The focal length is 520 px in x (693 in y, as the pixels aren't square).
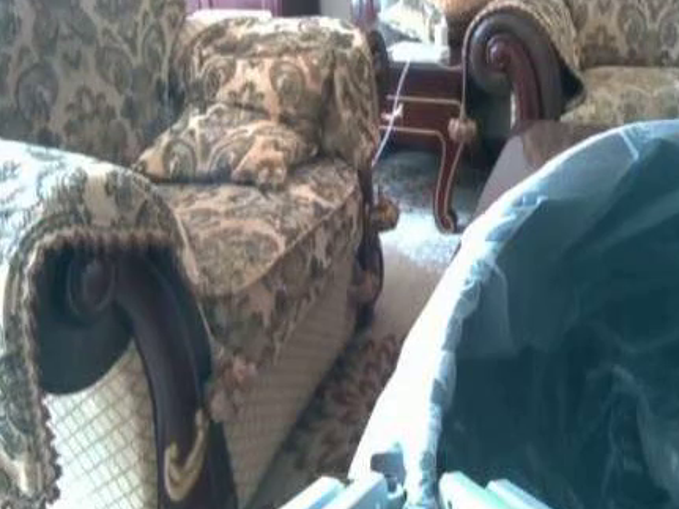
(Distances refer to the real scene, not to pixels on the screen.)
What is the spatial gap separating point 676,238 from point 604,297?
0.122 feet

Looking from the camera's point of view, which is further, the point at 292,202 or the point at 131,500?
the point at 292,202

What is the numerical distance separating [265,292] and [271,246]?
0.081 m

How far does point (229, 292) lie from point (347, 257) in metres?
0.398

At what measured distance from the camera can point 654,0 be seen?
1898mm

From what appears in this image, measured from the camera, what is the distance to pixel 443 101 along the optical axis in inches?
73.90

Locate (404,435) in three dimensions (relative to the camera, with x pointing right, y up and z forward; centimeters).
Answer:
(2.2, -4.6, 16.9)

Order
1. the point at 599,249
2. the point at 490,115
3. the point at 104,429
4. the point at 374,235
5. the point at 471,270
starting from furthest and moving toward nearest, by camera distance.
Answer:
the point at 490,115
the point at 374,235
the point at 104,429
the point at 599,249
the point at 471,270

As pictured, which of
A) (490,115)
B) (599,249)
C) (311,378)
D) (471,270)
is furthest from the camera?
(490,115)

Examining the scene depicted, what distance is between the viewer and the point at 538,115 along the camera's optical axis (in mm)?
1665

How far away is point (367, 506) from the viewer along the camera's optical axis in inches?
5.70

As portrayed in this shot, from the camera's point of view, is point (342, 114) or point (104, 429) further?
point (342, 114)

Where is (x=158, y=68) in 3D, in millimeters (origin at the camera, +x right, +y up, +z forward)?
(-507, 391, 1502)

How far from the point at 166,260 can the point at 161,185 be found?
543mm

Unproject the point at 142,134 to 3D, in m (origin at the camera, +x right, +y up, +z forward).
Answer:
(-0.529, 0.241, 1.438)

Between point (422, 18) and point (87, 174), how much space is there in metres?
1.701

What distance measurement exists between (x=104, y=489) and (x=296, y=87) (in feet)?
2.684

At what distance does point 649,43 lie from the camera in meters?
1.918

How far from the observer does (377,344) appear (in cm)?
155.5

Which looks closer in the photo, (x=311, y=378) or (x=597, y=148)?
(x=597, y=148)

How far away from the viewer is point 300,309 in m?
1.064

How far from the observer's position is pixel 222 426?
0.962 m

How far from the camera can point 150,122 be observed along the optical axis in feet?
4.816
